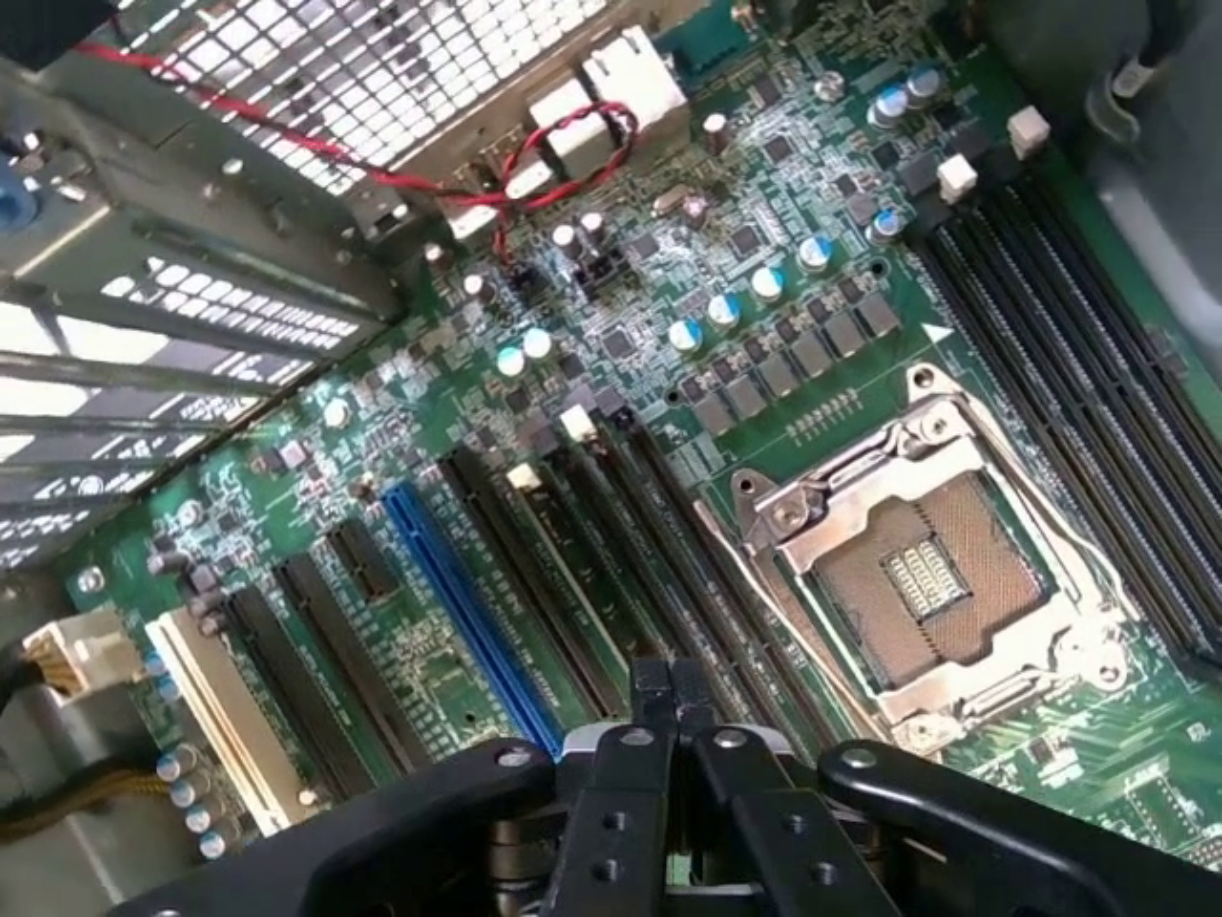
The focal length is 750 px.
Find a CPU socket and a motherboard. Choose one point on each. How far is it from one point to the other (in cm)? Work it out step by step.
CPU socket: pixel (940, 577), depth ≈ 20.7 cm
Motherboard: pixel (808, 428), depth ≈ 21.1 cm
Difference across the image ≈ 5.4 cm
Depth difference = 21.1 − 20.7 = 0.4 cm
Distance = √(difference across the image² + depth difference²) = √(5.4² + 0.4²) = 5.4 cm
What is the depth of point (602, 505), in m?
0.215
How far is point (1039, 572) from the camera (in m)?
0.202
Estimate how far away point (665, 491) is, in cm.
21.2
